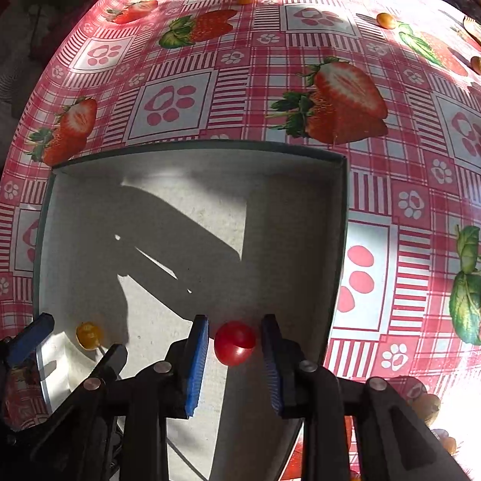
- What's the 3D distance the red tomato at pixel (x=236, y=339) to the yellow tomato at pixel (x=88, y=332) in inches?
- 4.5 inches
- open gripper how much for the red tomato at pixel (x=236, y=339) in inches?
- 0.9 inches
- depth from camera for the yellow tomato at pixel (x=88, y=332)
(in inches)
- 5.8 inches
